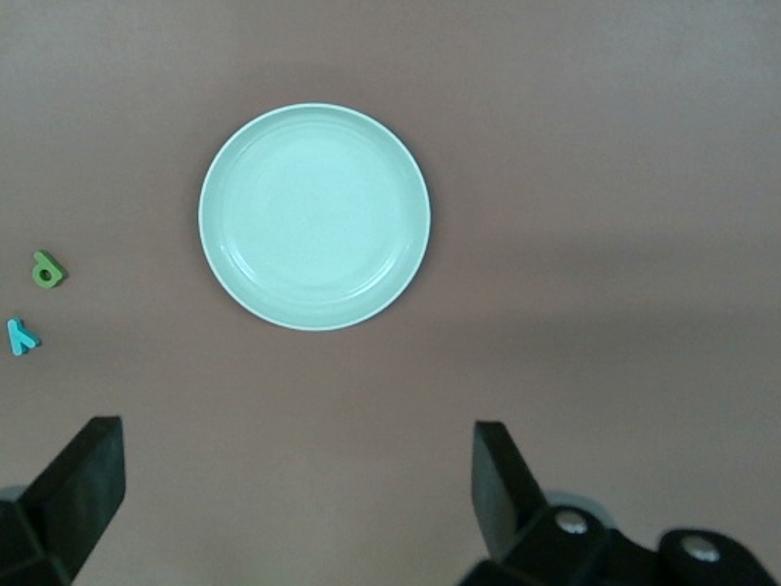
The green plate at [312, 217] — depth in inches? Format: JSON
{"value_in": 20.9}
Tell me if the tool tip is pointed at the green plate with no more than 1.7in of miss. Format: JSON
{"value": true}
